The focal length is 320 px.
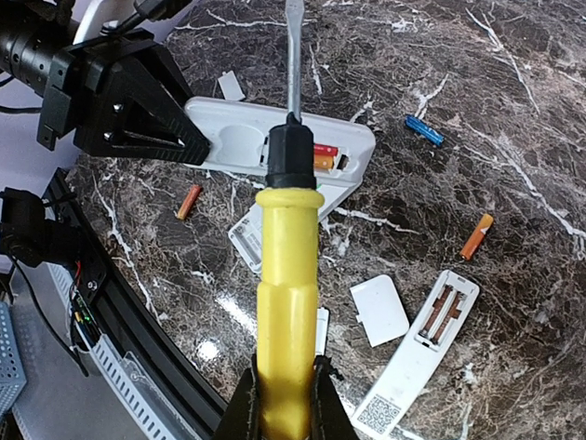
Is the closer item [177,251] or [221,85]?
[177,251]

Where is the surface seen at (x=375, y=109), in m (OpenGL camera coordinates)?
(0.085, 0.114, -0.309)

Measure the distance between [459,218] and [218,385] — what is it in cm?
28.1

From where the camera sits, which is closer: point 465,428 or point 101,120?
point 101,120

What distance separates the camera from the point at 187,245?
34.3 centimetres

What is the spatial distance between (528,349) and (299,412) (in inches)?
9.81

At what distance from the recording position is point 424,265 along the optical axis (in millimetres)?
255

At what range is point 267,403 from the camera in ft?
0.229

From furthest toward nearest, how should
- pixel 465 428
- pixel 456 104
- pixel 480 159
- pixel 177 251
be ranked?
pixel 177 251, pixel 456 104, pixel 480 159, pixel 465 428

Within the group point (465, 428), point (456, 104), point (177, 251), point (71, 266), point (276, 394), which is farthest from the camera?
point (71, 266)

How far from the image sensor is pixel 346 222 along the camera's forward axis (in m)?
0.289

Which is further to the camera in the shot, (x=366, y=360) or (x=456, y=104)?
(x=456, y=104)

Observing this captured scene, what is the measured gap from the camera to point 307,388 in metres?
0.079

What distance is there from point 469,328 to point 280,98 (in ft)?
1.015

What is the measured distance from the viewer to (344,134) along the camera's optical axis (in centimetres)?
20.3

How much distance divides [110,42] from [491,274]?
1.069 ft

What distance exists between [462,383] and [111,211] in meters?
0.471

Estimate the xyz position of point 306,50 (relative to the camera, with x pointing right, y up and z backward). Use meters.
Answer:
(0.018, 0.212, -0.361)

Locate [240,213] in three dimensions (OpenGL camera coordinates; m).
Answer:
(-0.055, 0.007, -0.330)

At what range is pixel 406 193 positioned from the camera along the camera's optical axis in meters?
0.276

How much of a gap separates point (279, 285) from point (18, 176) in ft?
2.196

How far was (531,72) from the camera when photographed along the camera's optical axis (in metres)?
0.256

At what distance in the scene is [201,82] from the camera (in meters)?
0.412
